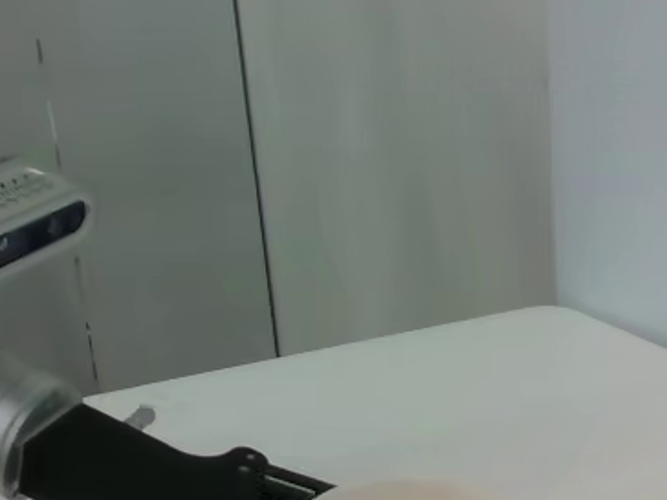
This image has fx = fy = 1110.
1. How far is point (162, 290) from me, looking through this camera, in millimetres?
Approximately 2043 mm.
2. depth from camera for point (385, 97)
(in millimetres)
The camera is 1426 mm from point (385, 97).
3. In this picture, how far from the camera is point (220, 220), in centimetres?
Approximately 204.6 cm.
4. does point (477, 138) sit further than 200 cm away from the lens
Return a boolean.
False
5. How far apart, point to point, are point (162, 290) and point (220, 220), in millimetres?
Roughly 170 mm in a straight line.
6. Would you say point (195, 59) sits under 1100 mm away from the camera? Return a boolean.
False
